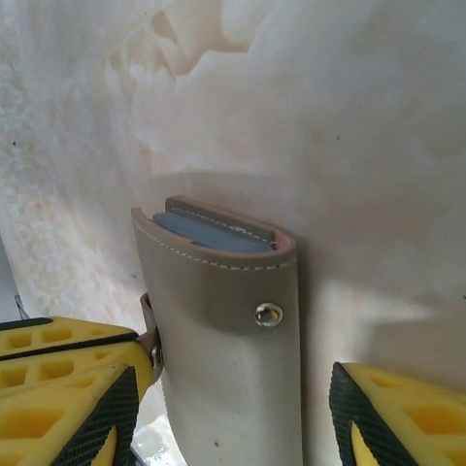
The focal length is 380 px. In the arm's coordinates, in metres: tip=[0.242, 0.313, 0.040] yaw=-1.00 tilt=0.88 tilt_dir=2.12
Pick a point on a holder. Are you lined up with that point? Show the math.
Holder: at (222, 340)
Going straight down, the gripper lands at: (263, 363)
Offset right in the image ≈ -0.009 m
Offset up in the image ≈ 0.006 m
Image right, in the arm's axes = (cos(yaw), sin(yaw)) = (cos(-1.00), sin(-1.00)) = (0.540, -0.841)
Image up, in the arm's axes = (-sin(yaw), cos(yaw)) = (0.841, 0.540)
Move = offset right · image right + offset up · image up = -0.009 · (0.540, -0.841) + 0.006 · (0.841, 0.540) = (0.000, 0.011) m
Target = tip + move = (0.242, 0.313) + (0.000, 0.011) = (0.242, 0.324) m
Length of the move = √(0.000² + 0.011²) = 0.011 m
Lined up (within 0.02 m)? 0.011 < 0.02, so yes
